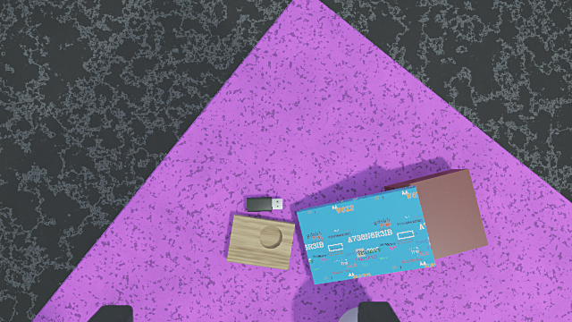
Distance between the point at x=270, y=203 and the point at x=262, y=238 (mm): 41
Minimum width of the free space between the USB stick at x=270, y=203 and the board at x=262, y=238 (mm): 5
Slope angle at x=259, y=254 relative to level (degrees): 0
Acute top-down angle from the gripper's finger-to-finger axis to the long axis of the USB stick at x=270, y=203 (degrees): 1
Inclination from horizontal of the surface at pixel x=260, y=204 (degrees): 0
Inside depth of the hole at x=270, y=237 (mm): 6
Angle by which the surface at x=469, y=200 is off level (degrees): 0
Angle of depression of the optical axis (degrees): 86
